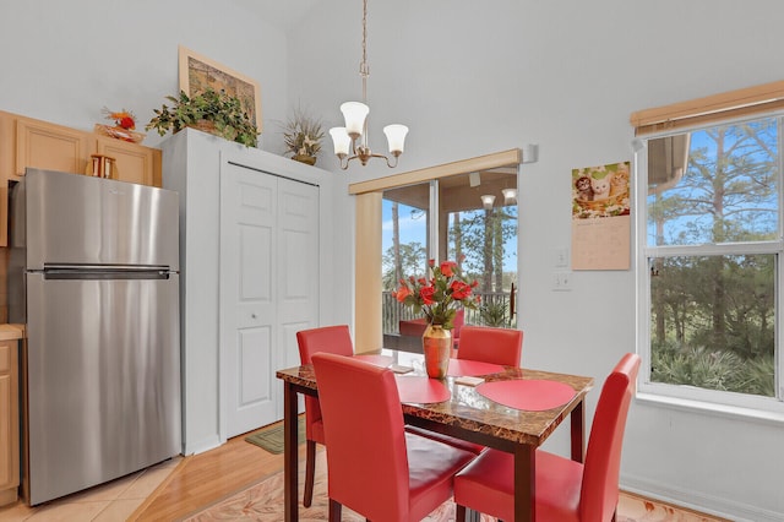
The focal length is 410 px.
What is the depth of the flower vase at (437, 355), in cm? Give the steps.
Edges: (437, 324), (437, 379)
Actual size: about 23.1 cm
Apparent size = 379 - 324 = 55 px
Depth = focal length * actual size / apparent size = 410 * 23.1 / 55 = 172.2 cm
